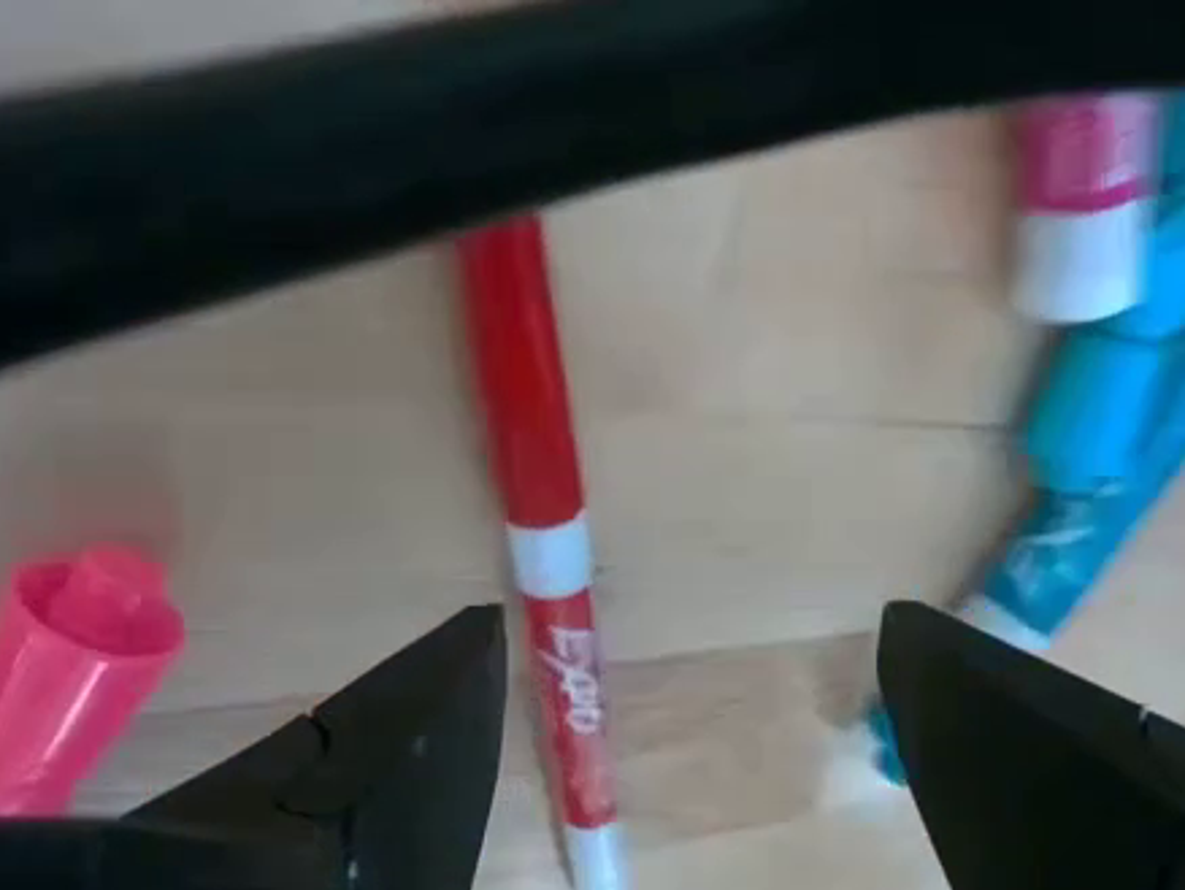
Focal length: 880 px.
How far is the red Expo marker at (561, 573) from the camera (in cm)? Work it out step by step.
Physical size: about 1.2 cm
Endpoints: (514, 581), (594, 568)
Size in the image = sqrt((594 - 514)^2 + (581 - 568)^2) = 81 px
Depth = focal length * physical size / size in the image = 880 * 1.2 / 81 = 13.0 cm
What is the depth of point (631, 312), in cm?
11.9
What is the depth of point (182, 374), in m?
0.10
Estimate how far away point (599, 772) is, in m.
0.15
